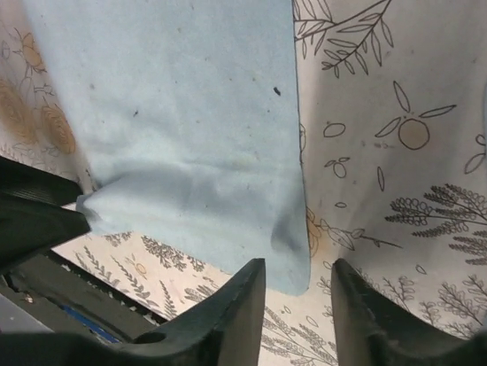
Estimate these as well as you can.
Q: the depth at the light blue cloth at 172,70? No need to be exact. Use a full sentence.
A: From where the picture was taken, the light blue cloth at 172,70 is about 15 cm away.
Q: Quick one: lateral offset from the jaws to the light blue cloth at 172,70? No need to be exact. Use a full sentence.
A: Measured sideways from the fingers, the position of the light blue cloth at 172,70 is 5 cm to the left.
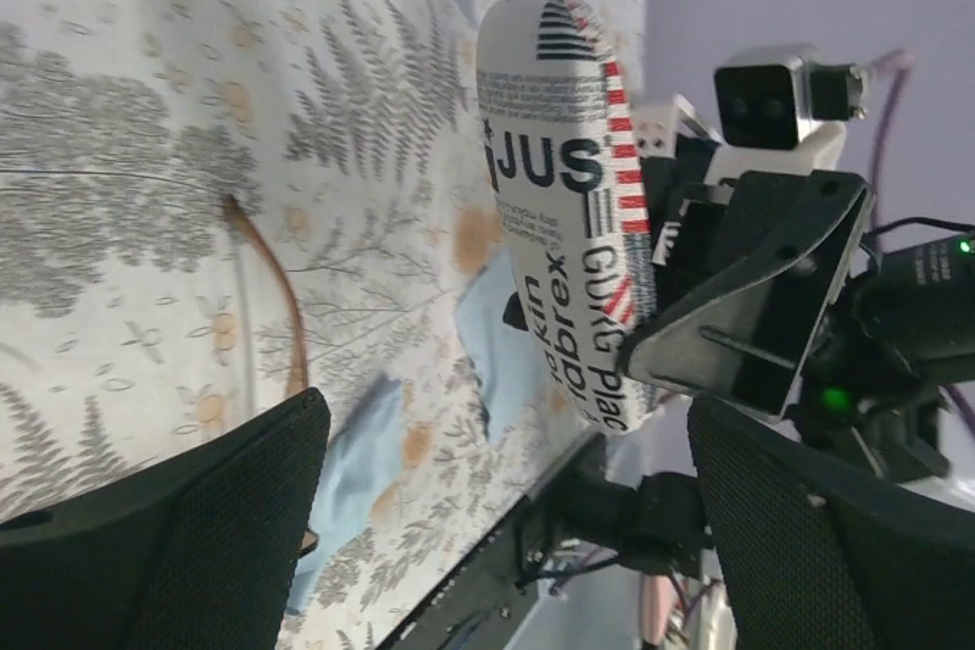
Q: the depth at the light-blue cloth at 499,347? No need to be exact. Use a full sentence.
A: From where the picture was taken, the light-blue cloth at 499,347 is about 47 cm away.
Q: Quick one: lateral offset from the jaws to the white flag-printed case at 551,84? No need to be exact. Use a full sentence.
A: Measured sideways from the fingers, the position of the white flag-printed case is 1 cm to the right.
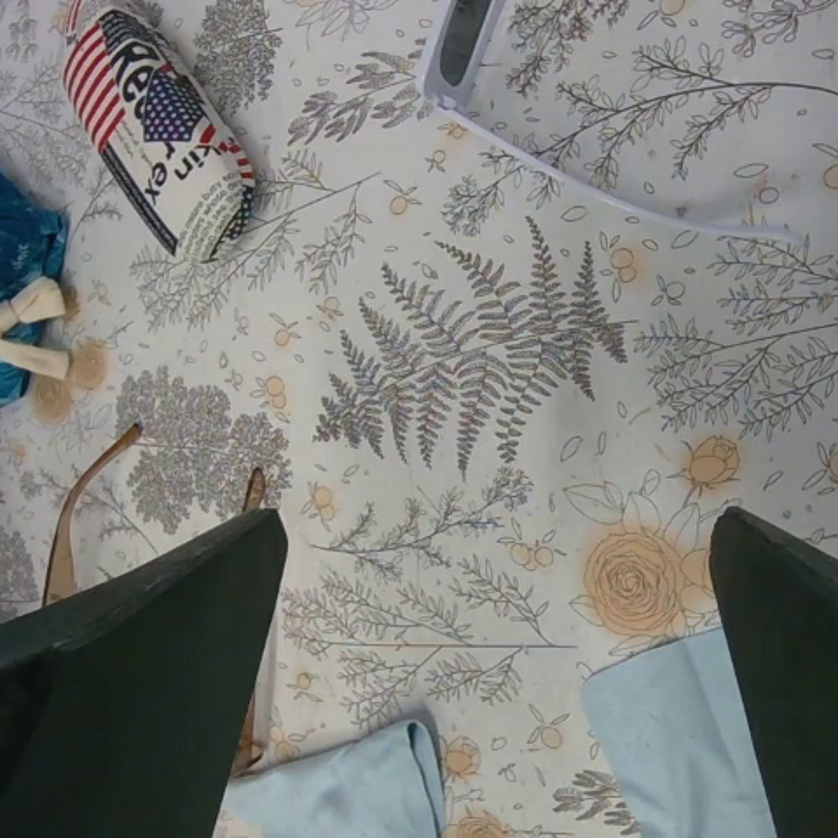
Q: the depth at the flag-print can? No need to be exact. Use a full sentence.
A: From where the picture was taken, the flag-print can is about 34 cm away.
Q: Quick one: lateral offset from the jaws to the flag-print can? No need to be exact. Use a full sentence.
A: Measured sideways from the fingers, the position of the flag-print can is 15 cm to the left.
